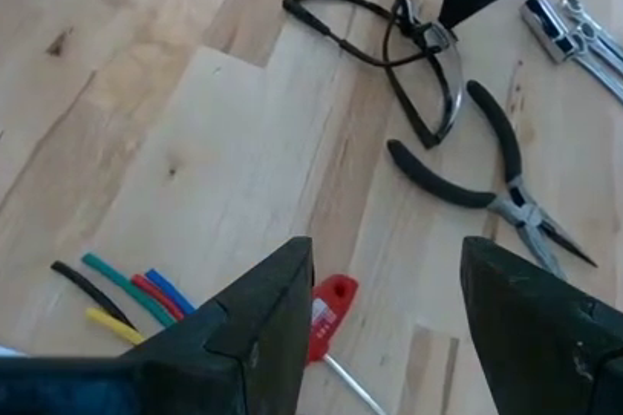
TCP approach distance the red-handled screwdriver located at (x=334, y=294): 0.13 m
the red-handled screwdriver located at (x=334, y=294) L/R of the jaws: left
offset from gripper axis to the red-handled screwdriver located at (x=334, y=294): left: 0.02 m; down: 0.09 m
